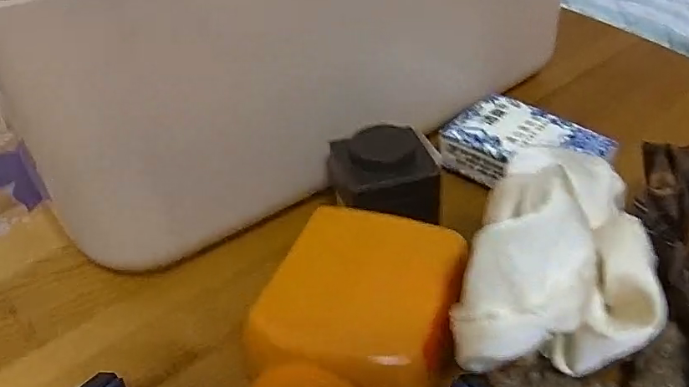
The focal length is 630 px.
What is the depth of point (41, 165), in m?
0.200
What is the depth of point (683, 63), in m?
0.326
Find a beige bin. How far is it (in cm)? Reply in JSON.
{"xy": [176, 40], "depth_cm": 17.4}
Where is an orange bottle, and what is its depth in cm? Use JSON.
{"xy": [349, 323], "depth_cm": 15.3}
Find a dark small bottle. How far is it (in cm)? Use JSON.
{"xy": [381, 168], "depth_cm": 20.4}
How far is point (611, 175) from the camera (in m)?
0.156
